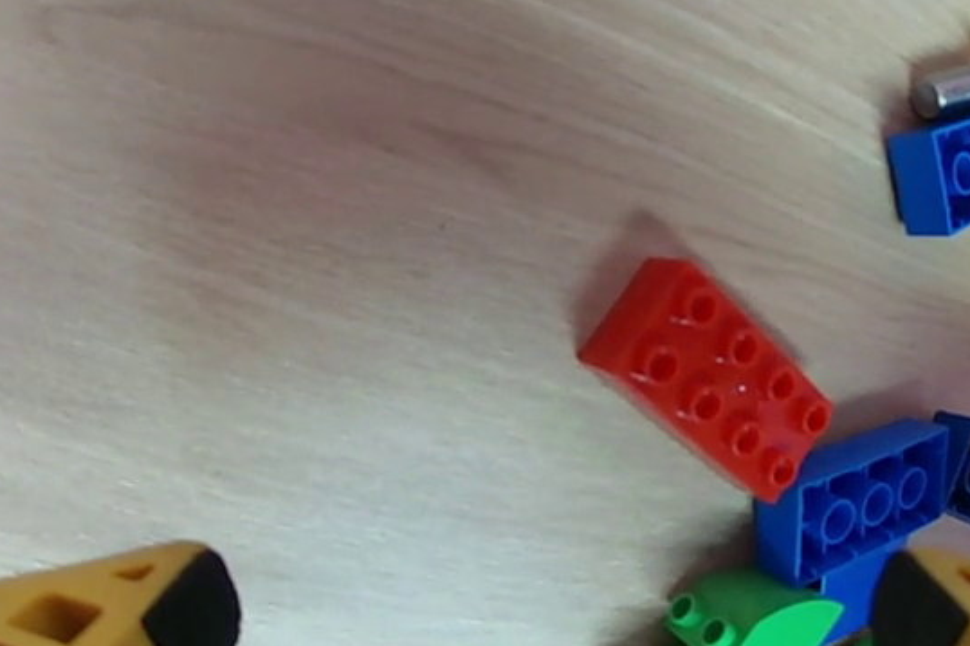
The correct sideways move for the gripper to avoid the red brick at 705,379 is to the left.
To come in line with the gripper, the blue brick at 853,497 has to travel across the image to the left.
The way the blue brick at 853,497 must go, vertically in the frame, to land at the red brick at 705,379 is up.
